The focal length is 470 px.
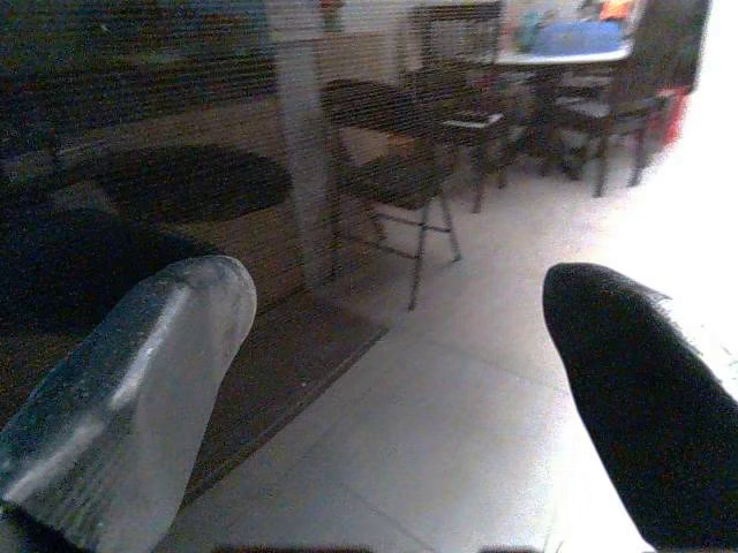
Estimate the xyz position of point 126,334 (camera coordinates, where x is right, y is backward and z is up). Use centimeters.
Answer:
(-3.3, -6.3, -0.9)

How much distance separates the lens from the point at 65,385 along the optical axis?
0.057 metres

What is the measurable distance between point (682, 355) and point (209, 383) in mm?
73

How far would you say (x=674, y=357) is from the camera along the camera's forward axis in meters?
0.065

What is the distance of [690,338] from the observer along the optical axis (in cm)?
6.5

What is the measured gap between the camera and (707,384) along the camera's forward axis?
0.062 metres

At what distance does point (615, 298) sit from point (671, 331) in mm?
14

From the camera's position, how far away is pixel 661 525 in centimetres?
6.6

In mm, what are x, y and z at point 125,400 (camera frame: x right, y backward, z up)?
(-30, -57, -16)

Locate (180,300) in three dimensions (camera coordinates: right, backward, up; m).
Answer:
(-0.029, -0.071, -0.004)

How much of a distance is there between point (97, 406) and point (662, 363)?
0.075 m

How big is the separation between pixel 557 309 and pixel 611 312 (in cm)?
1.6

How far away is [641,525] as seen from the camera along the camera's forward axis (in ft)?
0.228

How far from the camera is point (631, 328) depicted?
74 mm

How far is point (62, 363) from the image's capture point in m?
0.062

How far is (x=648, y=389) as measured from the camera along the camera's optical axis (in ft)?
0.218
